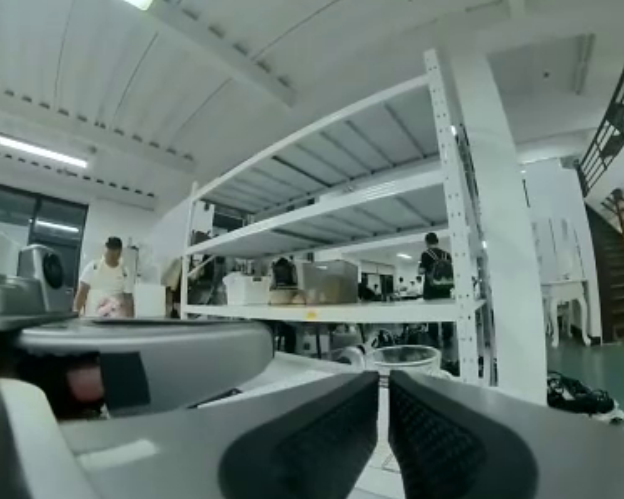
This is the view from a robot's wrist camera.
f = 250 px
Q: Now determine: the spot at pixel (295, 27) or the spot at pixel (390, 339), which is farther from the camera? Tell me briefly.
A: The spot at pixel (390, 339) sits farther back.
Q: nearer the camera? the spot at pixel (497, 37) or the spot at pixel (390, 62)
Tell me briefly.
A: I'd say the spot at pixel (497, 37).
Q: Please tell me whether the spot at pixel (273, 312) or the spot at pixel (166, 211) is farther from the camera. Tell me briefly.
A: the spot at pixel (166, 211)
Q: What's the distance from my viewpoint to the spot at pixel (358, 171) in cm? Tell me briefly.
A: I'd say 156 cm.
